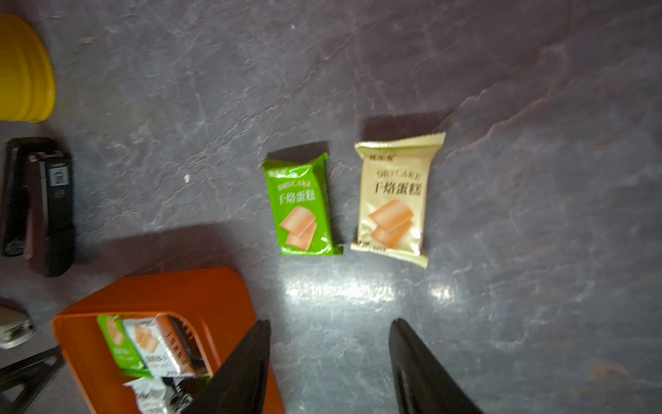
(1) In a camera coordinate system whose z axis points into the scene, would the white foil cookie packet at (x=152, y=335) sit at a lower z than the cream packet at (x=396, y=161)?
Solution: no
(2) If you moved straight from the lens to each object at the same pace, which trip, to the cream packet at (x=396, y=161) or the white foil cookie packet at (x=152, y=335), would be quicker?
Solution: the cream packet
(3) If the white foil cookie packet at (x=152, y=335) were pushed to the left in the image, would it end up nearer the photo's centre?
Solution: no
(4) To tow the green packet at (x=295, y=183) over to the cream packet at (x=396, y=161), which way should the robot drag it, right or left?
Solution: right
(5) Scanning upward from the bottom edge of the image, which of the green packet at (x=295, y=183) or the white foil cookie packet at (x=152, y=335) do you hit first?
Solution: the white foil cookie packet
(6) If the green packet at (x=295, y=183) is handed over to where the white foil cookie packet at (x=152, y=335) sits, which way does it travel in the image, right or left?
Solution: left
